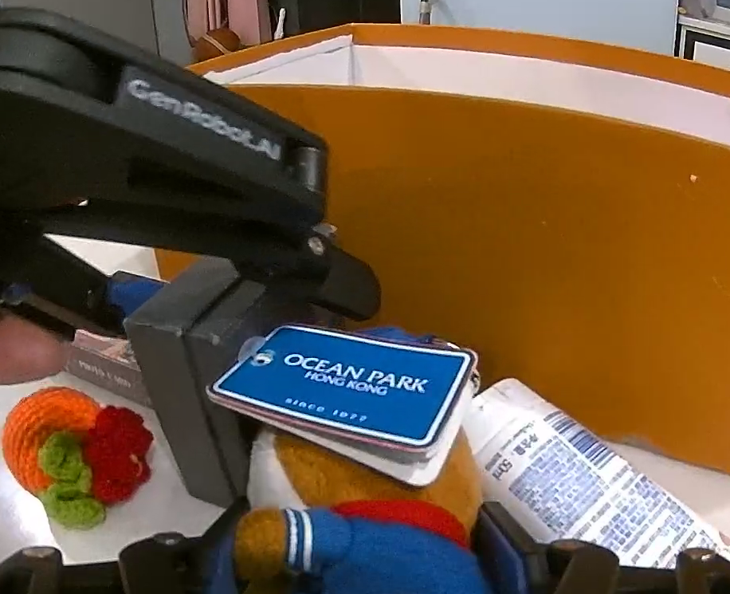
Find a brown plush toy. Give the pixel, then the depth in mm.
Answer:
(394,564), 97 mm

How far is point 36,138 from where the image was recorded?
0.273 feet

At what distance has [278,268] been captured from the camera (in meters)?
0.141

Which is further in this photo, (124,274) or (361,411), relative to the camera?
(124,274)

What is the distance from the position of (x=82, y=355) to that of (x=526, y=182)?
7.47 inches

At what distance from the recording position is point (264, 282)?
5.88 inches

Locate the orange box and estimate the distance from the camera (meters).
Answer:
[580,251], 0.174 meters

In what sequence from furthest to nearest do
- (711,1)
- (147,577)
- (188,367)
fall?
(711,1), (188,367), (147,577)

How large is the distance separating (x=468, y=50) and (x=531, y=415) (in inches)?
10.47

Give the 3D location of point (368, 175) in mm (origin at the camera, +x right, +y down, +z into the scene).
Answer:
(1, -40, 195)

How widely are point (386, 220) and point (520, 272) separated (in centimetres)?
4.7

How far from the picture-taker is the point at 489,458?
0.172 metres

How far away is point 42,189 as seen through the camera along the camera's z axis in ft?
0.315

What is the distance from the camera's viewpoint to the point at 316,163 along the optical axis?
0.382 feet

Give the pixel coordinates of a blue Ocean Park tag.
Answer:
[348,386]

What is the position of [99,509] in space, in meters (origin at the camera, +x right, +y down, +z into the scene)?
(-0.092, 0.071, 0.181)

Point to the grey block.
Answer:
(198, 410)

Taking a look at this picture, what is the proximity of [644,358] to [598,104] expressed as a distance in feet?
0.706

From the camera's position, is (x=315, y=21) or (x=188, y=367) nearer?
(x=188, y=367)

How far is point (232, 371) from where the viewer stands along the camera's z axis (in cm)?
13.9

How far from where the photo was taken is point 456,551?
10.4 cm
